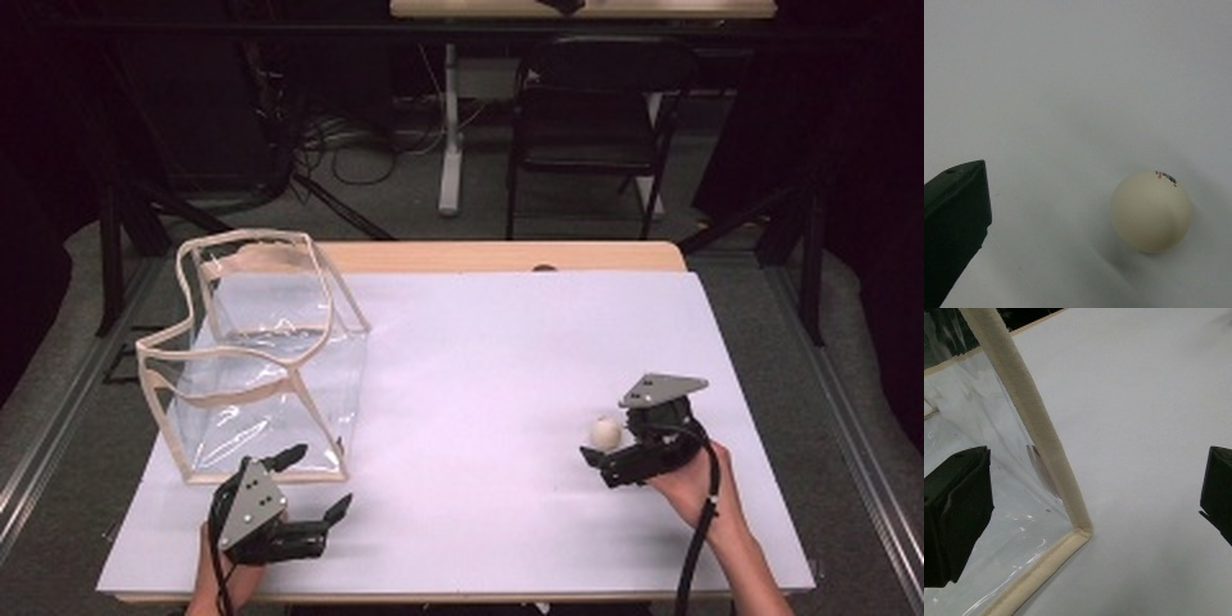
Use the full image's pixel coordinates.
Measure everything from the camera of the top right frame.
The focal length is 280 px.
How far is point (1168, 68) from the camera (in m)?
0.210
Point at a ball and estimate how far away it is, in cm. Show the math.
Location: (1151, 211)
Edge pixels: (1121, 182), (1180, 241)
Size in pixels = √((1180 − 1121)² + (241 − 182)²) = 83 px
Actual size ≈ 3.9 cm
Distance from the camera = focal length × actual size ÷ size in pixels = 280 × 3.9 ÷ 83 = 13.2 cm
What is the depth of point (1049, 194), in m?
0.160
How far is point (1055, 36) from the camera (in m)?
0.218
